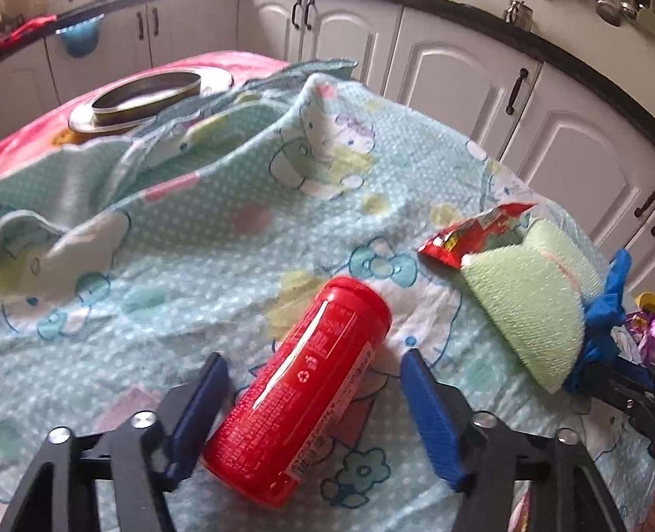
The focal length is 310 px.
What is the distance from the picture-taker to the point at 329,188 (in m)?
0.206

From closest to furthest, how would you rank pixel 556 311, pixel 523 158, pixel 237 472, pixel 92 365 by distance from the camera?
pixel 237 472
pixel 92 365
pixel 556 311
pixel 523 158

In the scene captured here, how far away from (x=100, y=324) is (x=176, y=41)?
1.366m

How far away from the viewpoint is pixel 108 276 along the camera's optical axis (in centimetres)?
13.3

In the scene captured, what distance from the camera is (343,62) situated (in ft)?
1.240

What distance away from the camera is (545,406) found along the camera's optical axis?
12.9cm

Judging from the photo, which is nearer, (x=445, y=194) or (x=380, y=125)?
(x=445, y=194)

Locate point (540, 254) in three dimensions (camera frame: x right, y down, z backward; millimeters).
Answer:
(127, -8, -154)

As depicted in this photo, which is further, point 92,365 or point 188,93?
point 188,93

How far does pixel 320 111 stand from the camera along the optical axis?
0.269 m

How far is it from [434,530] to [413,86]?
0.926m

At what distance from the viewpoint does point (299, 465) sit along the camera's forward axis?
0.085 meters

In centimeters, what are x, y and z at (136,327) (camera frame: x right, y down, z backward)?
(-8.4, 2.7, -11.8)

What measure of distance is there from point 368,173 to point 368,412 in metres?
0.167

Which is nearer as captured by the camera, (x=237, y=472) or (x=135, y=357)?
(x=237, y=472)

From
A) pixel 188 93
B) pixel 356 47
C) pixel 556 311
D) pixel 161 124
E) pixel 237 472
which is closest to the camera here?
pixel 237 472

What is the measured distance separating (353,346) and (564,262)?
151mm

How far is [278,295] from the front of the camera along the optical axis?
0.484 ft

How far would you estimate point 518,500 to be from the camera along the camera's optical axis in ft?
0.310

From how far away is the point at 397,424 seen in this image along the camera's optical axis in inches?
4.63

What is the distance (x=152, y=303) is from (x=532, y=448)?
159 millimetres

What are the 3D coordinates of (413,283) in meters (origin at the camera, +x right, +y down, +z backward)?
(0.047, 0.009, -0.166)

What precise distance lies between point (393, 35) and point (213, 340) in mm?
921
